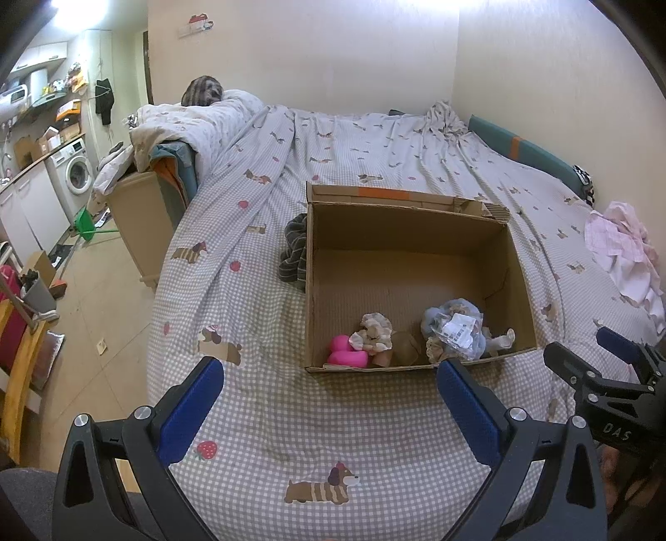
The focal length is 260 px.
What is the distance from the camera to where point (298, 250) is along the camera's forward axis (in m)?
0.387

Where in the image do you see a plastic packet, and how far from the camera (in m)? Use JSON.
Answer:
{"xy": [456, 329], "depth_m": 0.265}

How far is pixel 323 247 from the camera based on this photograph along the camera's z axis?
1.223 feet

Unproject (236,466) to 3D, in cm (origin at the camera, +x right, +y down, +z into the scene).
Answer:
(-9.8, 19.1, 20.5)

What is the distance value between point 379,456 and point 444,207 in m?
0.450

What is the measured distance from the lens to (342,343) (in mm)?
295

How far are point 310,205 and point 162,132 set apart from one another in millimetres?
431

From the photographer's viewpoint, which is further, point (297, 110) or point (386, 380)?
point (297, 110)

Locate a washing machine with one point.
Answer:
(77, 171)

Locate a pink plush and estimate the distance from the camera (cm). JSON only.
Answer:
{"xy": [348, 354], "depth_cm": 28.5}

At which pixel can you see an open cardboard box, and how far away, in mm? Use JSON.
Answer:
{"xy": [516, 266], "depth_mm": 282}

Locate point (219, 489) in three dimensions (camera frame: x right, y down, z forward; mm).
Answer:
(-112, 208, 178)

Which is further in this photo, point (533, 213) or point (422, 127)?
point (422, 127)

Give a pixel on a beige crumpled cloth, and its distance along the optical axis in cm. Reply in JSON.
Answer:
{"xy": [375, 331], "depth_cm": 29.1}

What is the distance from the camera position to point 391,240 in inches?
14.00

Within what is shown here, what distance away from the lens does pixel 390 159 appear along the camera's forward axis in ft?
2.798

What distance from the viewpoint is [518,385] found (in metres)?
0.259

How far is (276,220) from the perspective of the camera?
0.528 meters

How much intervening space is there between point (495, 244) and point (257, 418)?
1.311 feet

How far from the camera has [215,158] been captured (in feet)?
1.901

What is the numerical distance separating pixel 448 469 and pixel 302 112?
58.18 inches

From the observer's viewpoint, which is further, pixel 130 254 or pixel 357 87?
pixel 357 87

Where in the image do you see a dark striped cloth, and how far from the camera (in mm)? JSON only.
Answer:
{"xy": [296, 252], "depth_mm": 386}
